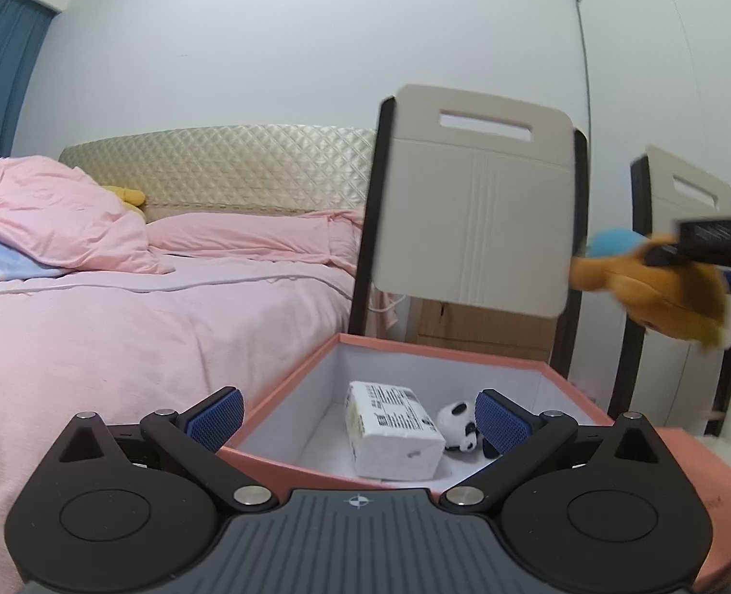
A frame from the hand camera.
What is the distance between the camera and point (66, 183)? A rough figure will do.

~66 centimeters.

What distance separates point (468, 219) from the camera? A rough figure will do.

~49 centimeters.

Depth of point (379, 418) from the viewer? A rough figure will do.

~36 centimeters.

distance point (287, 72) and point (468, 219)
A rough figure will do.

~125 centimeters.

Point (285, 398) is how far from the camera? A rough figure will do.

~29 centimeters.

